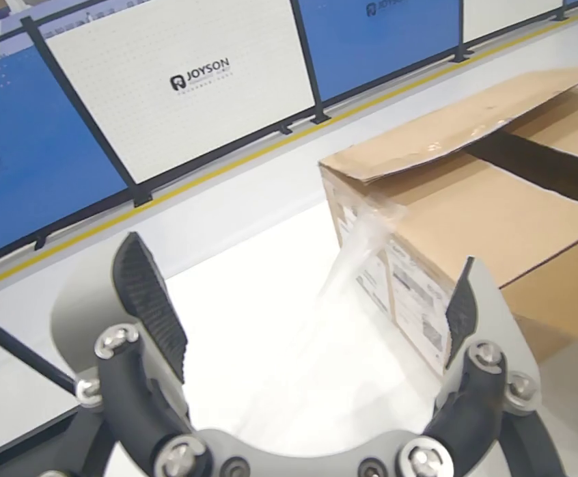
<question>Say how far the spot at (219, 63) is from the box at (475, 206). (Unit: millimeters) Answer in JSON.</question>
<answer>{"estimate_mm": 2306}</answer>
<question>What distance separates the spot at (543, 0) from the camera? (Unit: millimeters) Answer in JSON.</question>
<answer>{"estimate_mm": 2860}</answer>
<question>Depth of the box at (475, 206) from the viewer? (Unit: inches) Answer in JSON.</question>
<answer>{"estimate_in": 9.5}</answer>
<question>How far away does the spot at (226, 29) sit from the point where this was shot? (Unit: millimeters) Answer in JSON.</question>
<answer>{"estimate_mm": 2081}</answer>
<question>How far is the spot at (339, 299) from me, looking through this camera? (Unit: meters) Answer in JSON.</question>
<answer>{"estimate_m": 0.422}</answer>
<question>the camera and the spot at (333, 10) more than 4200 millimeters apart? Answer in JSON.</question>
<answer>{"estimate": false}</answer>
